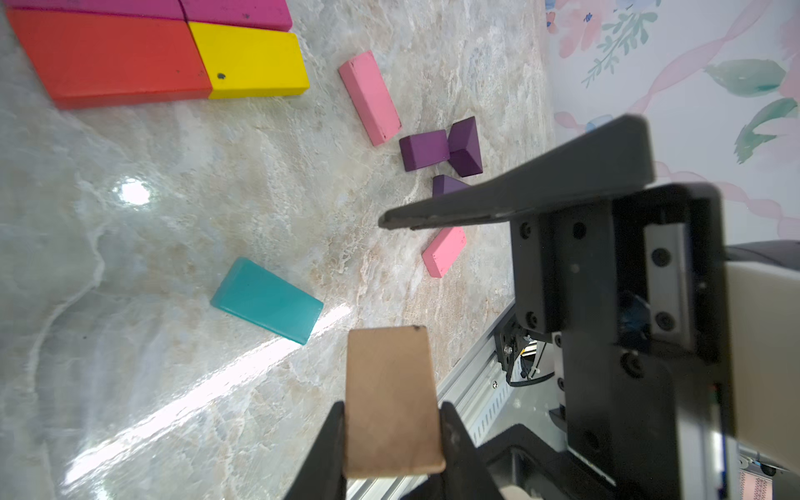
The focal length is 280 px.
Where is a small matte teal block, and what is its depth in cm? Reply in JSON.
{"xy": [254, 294], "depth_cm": 16.3}
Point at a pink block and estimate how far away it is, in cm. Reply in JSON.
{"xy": [359, 71], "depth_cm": 21.2}
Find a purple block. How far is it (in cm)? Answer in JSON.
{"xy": [423, 148], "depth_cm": 26.6}
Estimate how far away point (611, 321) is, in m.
0.104
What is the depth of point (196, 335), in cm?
15.6
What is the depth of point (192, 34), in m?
0.140
